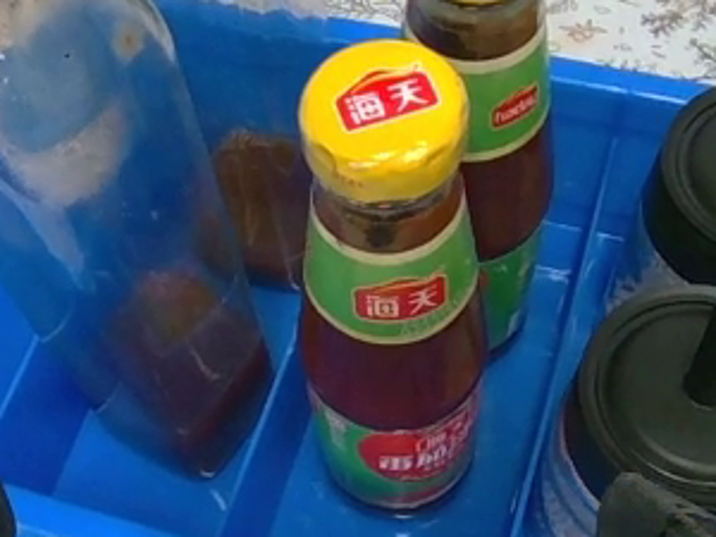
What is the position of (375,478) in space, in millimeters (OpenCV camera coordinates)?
(5, 66, 319)

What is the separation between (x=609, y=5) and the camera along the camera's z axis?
1.558ft

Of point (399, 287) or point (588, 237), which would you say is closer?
point (399, 287)

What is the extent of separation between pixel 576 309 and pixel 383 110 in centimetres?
19.9

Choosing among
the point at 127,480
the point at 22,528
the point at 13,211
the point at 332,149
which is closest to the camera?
the point at 332,149

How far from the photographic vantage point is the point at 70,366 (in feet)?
1.01

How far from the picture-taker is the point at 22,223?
0.23m

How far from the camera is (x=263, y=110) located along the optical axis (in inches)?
13.11

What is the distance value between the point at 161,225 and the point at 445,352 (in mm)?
77

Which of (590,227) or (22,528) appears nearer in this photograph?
(22,528)

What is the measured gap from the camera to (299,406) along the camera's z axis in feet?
1.15

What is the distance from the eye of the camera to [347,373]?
26.4 cm

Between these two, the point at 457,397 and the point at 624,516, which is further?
the point at 457,397

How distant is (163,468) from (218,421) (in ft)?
0.13

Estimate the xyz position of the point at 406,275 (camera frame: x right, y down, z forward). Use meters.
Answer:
(0.010, 0.002, 0.229)

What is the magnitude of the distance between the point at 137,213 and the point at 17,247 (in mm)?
30

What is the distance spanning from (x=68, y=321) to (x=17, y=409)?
0.07 m

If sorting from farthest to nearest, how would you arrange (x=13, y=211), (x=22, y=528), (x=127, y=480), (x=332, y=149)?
(x=127, y=480), (x=22, y=528), (x=13, y=211), (x=332, y=149)

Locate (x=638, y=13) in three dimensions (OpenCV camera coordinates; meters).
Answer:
(0.122, -0.110, 0.472)

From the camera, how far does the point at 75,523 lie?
27.5 centimetres

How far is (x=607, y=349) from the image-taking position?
26.4 centimetres

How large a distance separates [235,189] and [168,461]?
0.320 feet

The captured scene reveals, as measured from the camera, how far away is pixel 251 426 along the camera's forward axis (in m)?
0.36
